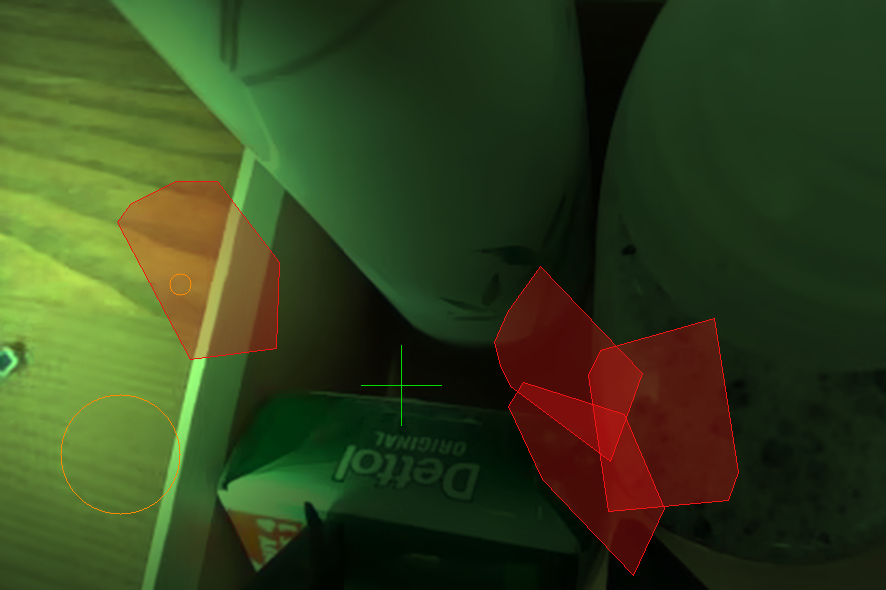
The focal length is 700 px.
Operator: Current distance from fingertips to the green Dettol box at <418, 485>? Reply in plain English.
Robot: 0.016 metres.
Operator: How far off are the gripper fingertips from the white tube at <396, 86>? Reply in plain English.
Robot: The fingertips are 0.066 metres from the white tube at <396, 86>.
